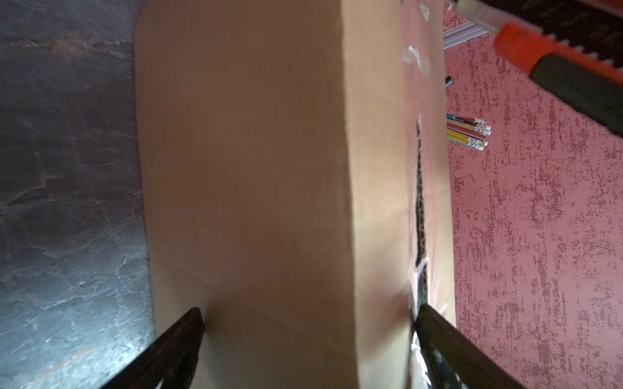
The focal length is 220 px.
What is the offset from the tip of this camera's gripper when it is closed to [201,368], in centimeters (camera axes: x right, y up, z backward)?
(-5.0, -2.7, -1.0)

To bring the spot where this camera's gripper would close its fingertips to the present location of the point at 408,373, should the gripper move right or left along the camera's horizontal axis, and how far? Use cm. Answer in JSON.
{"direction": "right", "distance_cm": 3.5}

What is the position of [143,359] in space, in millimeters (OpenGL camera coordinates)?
(-51, -48, -67)

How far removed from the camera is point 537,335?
0.539 m

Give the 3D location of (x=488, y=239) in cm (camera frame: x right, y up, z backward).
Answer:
(49.4, -11.8, -60.2)

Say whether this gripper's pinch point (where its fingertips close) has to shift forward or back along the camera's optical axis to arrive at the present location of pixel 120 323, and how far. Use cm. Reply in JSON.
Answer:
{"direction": "forward", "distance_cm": 4.7}

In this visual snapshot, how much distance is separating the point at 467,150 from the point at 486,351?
1.728ft

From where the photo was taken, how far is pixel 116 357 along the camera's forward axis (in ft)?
0.458

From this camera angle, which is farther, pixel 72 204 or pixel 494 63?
pixel 494 63

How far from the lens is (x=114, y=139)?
0.141 metres

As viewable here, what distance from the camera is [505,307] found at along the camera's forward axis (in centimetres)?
57.8

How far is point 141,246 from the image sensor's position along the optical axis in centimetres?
15.1

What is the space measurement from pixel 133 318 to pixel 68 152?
105mm

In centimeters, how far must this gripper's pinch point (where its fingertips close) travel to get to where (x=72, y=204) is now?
14.7

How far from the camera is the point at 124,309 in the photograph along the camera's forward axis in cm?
14.3

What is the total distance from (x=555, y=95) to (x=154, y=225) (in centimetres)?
19.6

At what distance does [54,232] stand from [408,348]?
0.184 m

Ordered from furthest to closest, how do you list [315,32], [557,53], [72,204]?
[72,204] → [557,53] → [315,32]

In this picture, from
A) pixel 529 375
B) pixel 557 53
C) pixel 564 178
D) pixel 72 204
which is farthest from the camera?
pixel 529 375

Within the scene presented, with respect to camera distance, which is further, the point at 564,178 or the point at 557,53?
the point at 564,178

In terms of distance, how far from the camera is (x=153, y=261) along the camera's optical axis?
5.70 inches

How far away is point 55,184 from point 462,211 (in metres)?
0.789

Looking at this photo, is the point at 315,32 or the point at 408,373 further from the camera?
the point at 408,373

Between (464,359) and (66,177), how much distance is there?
20.3 centimetres

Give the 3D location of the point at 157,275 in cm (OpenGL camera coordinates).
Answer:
(-9.8, -5.0, -14.2)

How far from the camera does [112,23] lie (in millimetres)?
142

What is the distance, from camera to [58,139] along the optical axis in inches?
4.86
